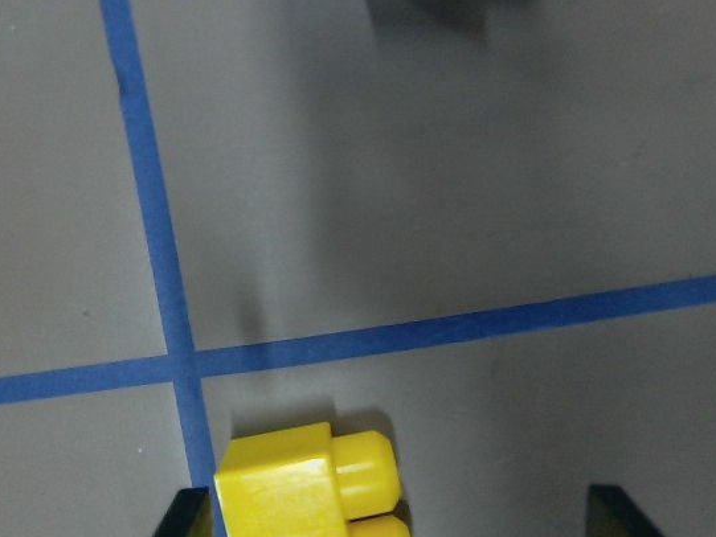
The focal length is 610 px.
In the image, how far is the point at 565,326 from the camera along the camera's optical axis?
219mm

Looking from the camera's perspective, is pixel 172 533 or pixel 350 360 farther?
pixel 350 360

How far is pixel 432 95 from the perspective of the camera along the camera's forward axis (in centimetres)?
21.0

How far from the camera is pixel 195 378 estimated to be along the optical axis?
22.0cm

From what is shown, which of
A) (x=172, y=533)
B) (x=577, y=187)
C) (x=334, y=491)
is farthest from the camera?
(x=577, y=187)

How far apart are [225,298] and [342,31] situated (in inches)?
3.95

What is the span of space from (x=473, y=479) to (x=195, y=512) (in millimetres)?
124

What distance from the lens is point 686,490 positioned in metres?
0.226

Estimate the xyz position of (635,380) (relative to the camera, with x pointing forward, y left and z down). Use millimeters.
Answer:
(221, -100, 40)

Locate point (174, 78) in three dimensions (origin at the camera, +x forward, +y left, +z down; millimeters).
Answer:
(209, 63, -65)

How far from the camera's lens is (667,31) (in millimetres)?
209

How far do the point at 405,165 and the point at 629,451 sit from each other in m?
0.132

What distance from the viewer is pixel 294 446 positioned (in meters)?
0.203

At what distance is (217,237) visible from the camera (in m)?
0.215

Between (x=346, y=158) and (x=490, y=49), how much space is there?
6.1 centimetres

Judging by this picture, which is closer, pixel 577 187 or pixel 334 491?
pixel 334 491

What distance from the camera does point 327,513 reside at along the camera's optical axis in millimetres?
195

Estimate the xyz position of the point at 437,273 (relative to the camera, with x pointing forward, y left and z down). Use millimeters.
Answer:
(217, -28, 2)

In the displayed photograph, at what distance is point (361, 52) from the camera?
0.685ft

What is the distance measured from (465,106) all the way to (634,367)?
11.1cm

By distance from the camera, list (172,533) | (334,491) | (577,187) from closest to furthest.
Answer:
(172,533) → (334,491) → (577,187)

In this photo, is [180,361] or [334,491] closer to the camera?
[334,491]

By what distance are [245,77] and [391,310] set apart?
0.311 ft
